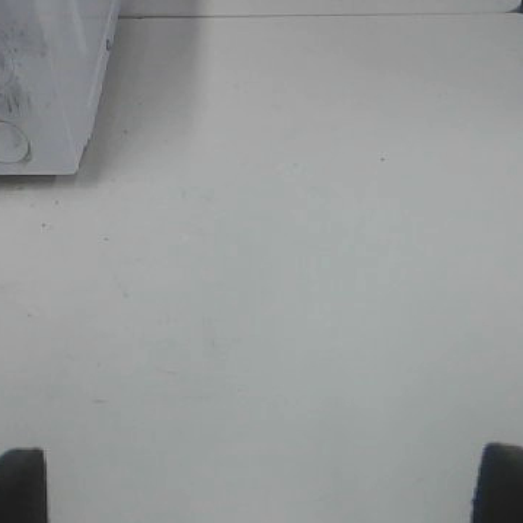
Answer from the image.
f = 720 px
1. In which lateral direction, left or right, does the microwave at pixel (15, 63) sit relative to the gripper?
Left
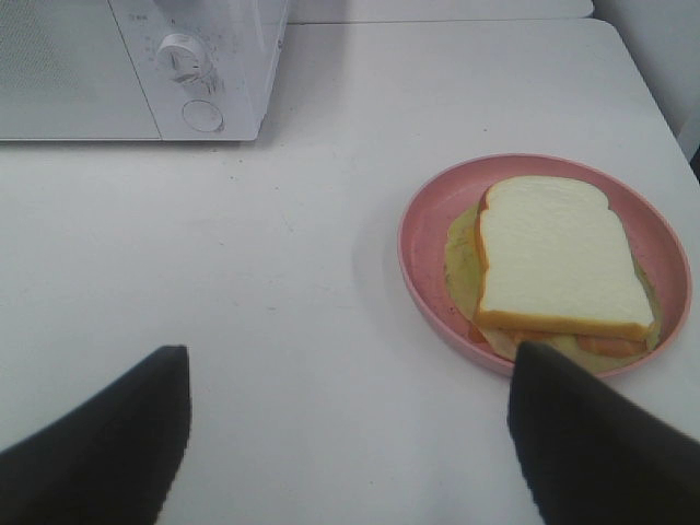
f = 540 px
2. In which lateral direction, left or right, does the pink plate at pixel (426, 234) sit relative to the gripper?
Right
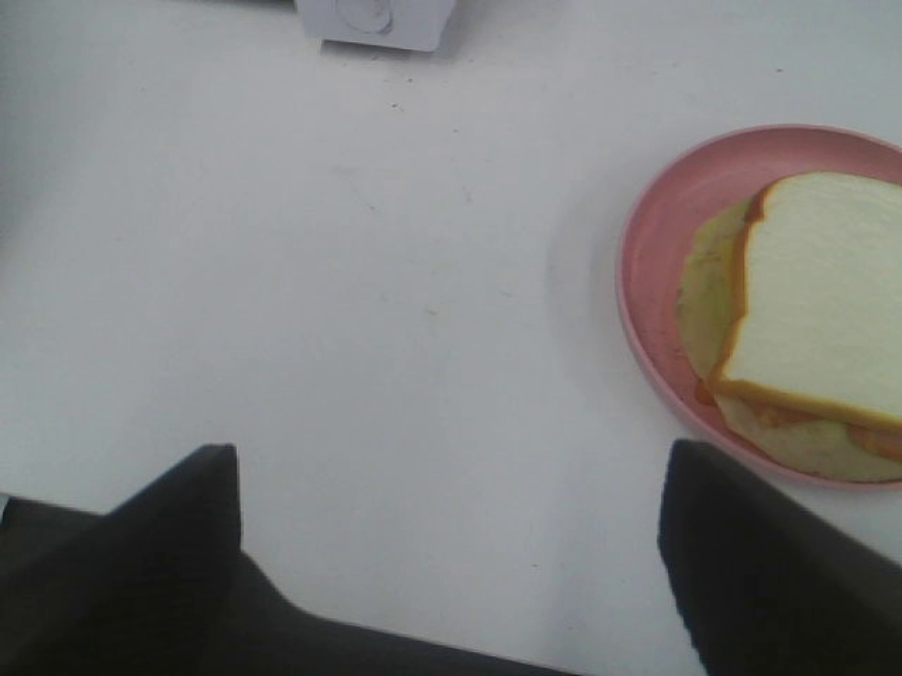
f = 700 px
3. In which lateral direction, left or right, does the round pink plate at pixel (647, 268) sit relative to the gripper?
Right
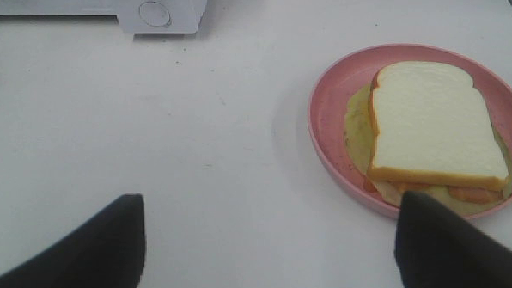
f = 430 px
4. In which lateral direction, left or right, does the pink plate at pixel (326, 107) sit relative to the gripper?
Right
